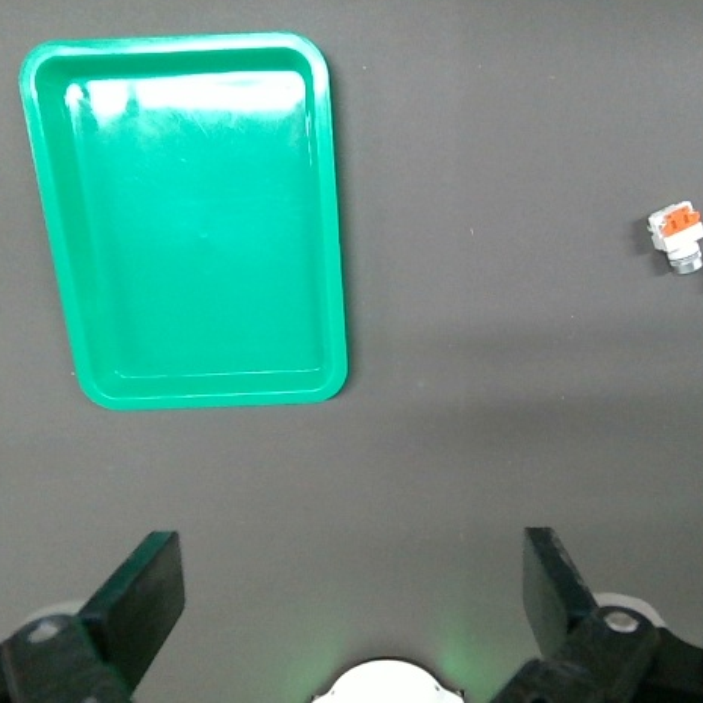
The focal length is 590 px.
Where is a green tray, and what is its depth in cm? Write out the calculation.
Location: (183, 150)
Edges: (172, 38), (195, 406)
Size in pixels = √((195 − 172)² + (406 − 38)²) = 369 px
True size ≈ 33.0 cm
Distance = focal length × true size / size in pixels = 590 × 33.0 / 369 = 52.8 cm
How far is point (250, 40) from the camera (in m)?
0.486
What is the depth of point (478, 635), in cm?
69.0
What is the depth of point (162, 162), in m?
0.537
